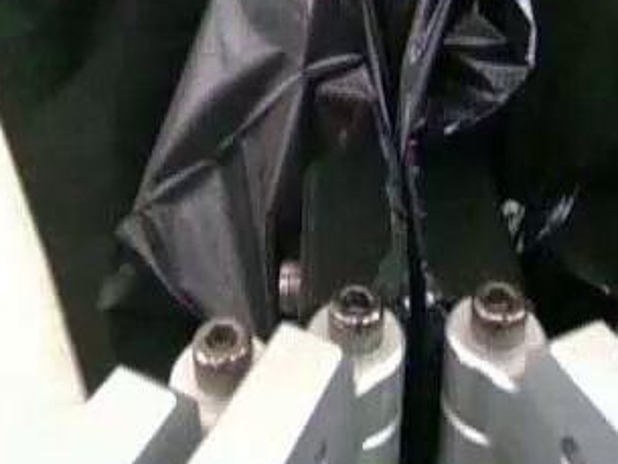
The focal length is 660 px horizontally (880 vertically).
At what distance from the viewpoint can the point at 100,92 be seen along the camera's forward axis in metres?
0.228

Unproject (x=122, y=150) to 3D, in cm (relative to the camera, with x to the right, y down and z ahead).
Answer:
(-6.7, -2.2, 24.0)

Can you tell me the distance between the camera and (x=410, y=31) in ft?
0.393

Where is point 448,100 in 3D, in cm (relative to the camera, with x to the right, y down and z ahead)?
(2.7, -1.9, 12.5)

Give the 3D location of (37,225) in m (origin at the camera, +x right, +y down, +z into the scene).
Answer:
(-0.105, -0.002, 0.261)

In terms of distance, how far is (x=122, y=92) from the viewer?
0.750 ft

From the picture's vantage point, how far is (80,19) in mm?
213

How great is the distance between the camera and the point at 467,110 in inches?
4.94

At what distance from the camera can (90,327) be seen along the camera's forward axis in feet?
0.951

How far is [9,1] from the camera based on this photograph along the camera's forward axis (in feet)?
0.678

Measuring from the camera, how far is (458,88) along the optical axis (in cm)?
12.5

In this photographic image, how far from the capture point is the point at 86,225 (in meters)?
0.259
